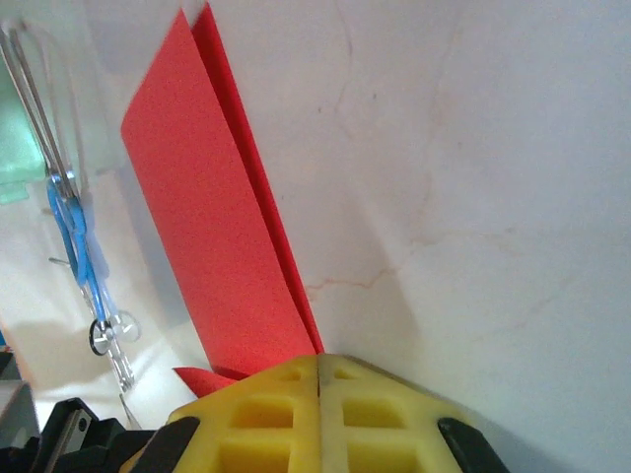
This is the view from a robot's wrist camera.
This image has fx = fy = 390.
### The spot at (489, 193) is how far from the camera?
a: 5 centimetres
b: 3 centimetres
a

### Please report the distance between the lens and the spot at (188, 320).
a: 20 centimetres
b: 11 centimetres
a

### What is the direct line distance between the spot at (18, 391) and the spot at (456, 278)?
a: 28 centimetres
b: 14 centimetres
b

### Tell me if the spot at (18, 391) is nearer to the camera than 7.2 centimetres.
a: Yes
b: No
b

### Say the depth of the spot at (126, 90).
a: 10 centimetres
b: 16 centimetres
b

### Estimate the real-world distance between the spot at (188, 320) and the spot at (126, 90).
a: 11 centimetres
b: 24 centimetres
a

